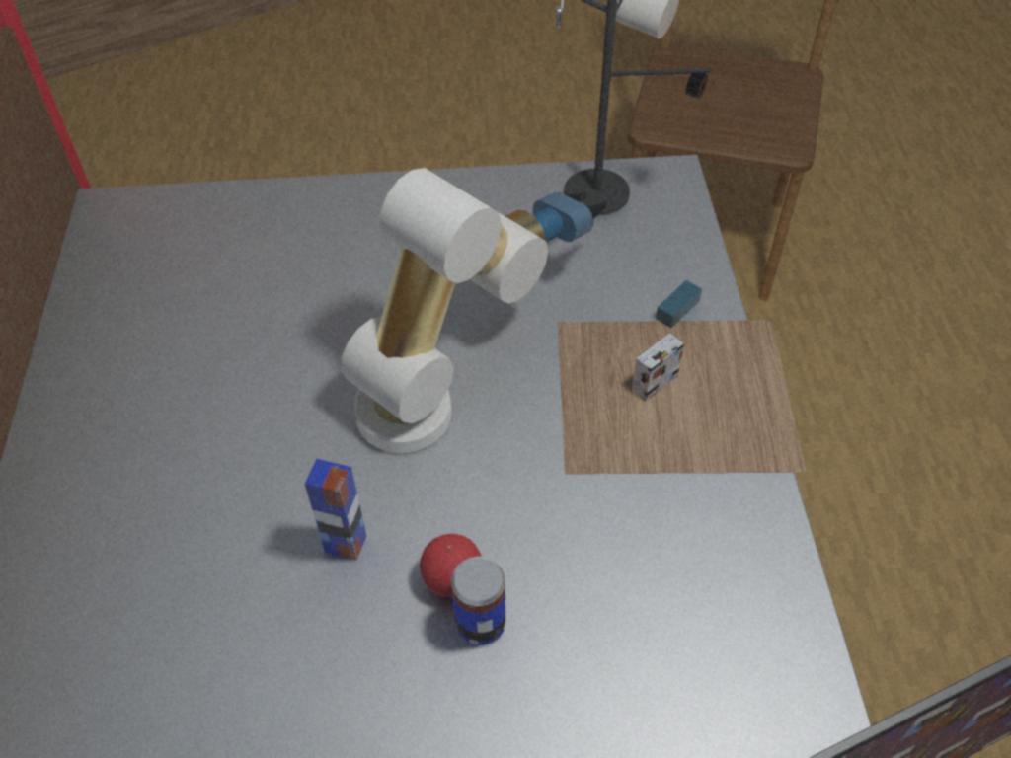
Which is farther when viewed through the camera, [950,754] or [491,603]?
[491,603]

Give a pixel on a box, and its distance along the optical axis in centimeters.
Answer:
(336, 508), 129.0 centimeters

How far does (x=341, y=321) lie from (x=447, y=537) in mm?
493

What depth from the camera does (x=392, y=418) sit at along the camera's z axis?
148.3 centimetres

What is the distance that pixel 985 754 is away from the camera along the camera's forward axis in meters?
1.952

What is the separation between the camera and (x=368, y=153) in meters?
3.103

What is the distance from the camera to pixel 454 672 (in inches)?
50.72

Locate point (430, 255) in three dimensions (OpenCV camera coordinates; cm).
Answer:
(-9.6, -15.9, 130.4)

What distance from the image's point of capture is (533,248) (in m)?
1.487

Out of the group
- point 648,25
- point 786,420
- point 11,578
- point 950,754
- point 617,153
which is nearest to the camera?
point 950,754

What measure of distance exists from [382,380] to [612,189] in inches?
26.28

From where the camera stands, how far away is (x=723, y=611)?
1338mm

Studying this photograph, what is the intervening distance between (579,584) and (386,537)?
27.4cm

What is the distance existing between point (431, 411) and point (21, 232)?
0.735 m

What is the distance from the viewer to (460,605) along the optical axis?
1.235m

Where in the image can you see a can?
(479,600)

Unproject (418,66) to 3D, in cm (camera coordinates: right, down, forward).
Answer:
(-29.1, -104.2, 338.6)

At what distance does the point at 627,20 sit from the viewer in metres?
1.690
